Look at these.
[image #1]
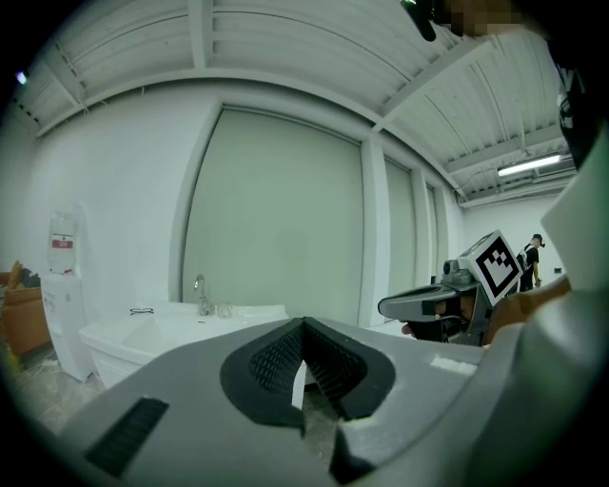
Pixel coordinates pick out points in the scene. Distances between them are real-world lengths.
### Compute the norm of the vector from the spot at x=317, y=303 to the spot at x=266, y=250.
~24.5 in

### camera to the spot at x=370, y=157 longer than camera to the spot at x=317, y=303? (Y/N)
Y

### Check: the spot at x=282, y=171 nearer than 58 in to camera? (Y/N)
Y

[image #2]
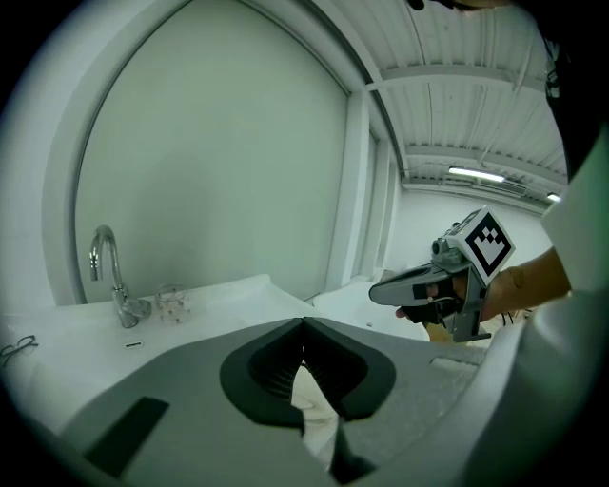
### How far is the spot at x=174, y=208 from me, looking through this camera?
~16.0 in

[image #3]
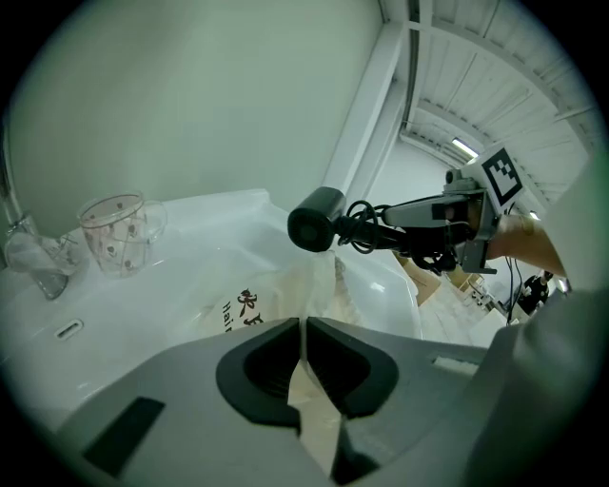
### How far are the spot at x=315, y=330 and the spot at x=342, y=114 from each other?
~48.7 in

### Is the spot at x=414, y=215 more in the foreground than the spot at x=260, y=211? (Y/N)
Y

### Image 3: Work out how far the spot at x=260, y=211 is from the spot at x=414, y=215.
~15.2 in

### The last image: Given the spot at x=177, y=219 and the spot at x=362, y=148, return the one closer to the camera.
the spot at x=177, y=219

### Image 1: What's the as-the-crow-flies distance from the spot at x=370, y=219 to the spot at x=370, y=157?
~28.4 in

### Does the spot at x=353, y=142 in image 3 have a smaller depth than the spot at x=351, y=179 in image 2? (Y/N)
Y

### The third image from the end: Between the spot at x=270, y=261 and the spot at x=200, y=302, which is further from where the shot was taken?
the spot at x=270, y=261

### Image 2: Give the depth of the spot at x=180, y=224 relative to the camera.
~17.0 in

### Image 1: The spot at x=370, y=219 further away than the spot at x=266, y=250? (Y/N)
Y

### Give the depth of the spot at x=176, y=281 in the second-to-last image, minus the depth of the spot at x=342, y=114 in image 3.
-14.1 in

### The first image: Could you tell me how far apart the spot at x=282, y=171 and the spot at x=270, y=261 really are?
~30.4 in

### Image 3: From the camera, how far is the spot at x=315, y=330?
~3.4 in

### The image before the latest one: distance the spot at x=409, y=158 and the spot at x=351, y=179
~99.5 in

